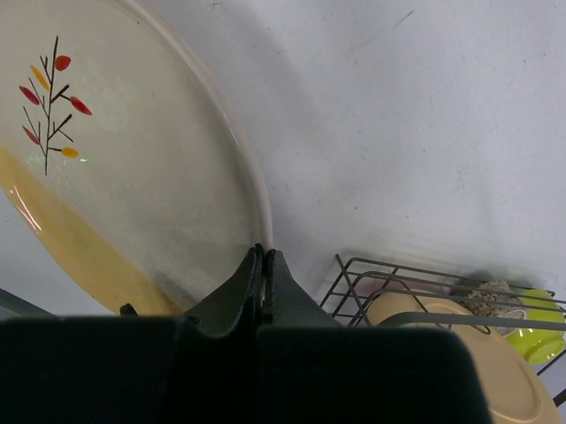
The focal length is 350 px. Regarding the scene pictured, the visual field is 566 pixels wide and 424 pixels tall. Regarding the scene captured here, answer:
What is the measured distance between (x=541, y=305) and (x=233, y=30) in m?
0.49

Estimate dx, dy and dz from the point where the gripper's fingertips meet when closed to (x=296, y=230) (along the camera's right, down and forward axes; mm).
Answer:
(20, -3, 183)

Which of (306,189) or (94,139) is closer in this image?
(94,139)

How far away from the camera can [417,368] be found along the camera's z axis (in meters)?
0.03

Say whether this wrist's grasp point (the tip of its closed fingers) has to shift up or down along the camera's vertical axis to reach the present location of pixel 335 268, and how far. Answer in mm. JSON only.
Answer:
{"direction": "down", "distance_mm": 42}

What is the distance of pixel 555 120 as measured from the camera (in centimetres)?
33.9

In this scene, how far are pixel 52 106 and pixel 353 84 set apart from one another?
0.659 ft

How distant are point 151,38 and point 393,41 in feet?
0.58

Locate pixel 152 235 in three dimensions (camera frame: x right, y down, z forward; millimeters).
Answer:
(-79, 13, 212)

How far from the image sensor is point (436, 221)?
1.227ft

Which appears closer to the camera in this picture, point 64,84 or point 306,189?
point 64,84

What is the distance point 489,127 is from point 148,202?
1.011 feet

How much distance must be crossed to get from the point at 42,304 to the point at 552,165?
1.741ft

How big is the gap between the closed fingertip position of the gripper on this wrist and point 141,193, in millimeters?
96

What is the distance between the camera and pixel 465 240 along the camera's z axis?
15.97 inches

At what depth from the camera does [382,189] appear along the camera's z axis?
331 mm

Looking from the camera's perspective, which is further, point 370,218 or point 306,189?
point 370,218

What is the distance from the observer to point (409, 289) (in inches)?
16.66

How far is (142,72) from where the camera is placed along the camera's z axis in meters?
0.17

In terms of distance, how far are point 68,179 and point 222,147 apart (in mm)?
103

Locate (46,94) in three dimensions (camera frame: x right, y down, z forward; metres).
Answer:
(-0.124, -0.064, 0.181)

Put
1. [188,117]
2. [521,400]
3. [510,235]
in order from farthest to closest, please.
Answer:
[510,235] > [521,400] > [188,117]

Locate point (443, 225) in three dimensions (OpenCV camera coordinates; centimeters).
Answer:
(17.9, 1.3, 38.2)

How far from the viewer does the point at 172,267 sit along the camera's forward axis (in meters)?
0.22

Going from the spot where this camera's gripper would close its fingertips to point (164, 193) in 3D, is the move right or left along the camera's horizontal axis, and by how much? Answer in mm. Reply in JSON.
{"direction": "left", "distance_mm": 60}

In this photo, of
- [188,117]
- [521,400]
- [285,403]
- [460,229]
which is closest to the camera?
[285,403]

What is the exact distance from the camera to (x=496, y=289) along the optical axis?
0.42m
